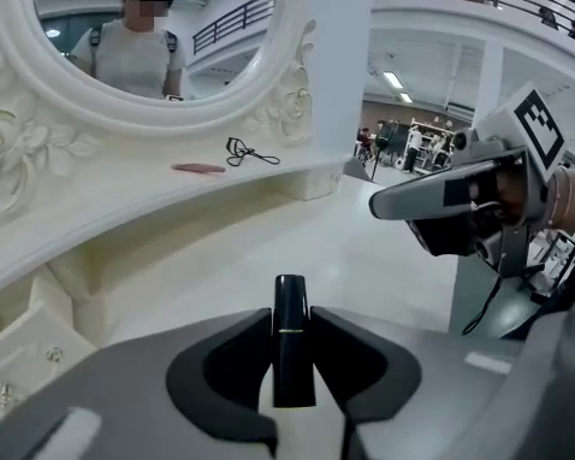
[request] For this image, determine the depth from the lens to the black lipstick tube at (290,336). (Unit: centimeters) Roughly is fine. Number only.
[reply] 10
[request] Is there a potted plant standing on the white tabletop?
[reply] No, there is no potted plant on the white tabletop.
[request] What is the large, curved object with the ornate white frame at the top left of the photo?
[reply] It is a mirror.
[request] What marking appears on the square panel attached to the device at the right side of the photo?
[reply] The panel bears a black-and-white square-patterned fiducial marker.
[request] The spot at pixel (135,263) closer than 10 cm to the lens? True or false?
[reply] False.
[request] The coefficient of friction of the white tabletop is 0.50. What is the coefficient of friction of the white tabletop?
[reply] The coefficient of friction of the white tabletop is 0.50.
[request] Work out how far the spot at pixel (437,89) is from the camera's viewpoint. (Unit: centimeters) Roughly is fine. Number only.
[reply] 293
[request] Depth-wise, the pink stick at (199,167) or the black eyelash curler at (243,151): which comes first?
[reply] pink stick
